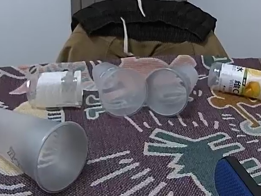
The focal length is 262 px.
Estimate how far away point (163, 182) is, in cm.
30.7
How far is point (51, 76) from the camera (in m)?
0.474
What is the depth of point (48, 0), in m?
1.725
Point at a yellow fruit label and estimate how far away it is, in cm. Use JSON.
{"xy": [239, 80], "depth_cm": 50.4}
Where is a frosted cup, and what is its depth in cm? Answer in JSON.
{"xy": [32, 147], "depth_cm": 26.5}
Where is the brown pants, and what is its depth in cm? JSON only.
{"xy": [141, 23], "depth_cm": 85.9}
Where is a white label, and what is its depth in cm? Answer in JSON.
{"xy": [56, 88], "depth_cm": 46.7}
